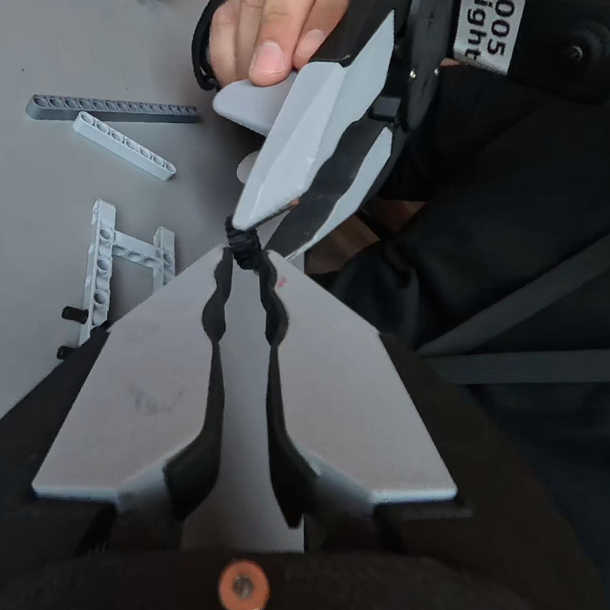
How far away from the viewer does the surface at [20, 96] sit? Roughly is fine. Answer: 17 centimeters
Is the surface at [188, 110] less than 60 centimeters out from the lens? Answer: yes
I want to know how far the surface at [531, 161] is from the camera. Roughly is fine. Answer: 33 centimeters
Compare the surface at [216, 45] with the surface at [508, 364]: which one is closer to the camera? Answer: the surface at [216, 45]
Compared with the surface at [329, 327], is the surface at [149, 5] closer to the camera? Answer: no
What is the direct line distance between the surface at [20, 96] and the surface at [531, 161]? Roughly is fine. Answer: 33 centimeters
